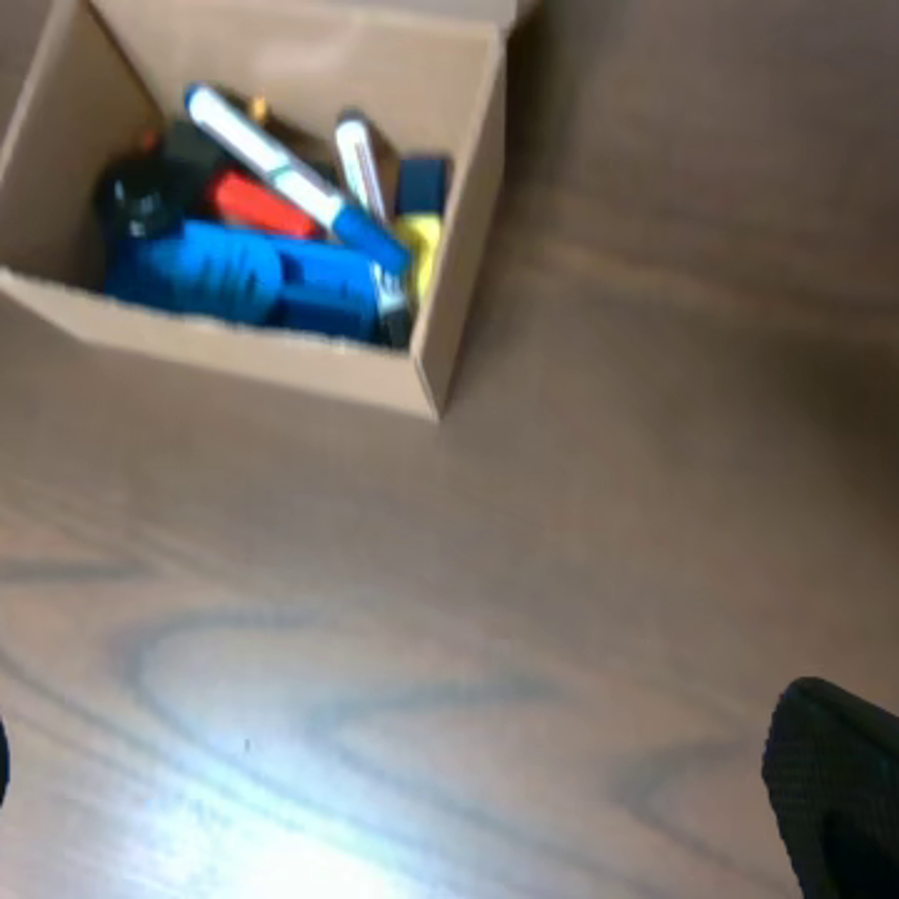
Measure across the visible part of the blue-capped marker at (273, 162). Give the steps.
Actual span ≈ 13.6 cm
Edges: (185, 92), (406, 268)
Span in pixels = √((406 − 185)² + (268 − 92)²) = 283 px
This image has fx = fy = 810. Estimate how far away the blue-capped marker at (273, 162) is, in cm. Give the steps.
Distance = focal length × actual span ÷ span in pixels = 810 × 13.6 ÷ 283 = 38.9 cm
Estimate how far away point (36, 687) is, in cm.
39.0
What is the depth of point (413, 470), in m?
0.383
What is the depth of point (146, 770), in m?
0.374
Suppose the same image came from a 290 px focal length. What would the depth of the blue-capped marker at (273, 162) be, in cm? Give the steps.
Distance = focal length × actual span ÷ span in pixels = 290 × 13.6 ÷ 283 = 13.9 cm
